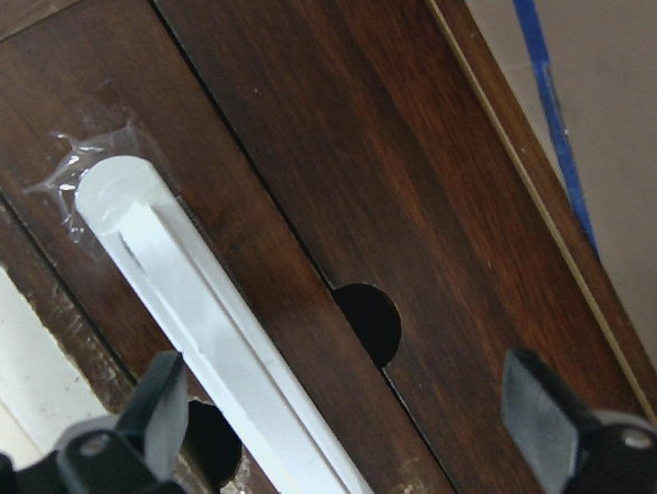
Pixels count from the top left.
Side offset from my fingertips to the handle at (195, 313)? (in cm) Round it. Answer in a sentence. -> The off-center distance of the handle at (195, 313) from the gripper centerline is 5 cm left.
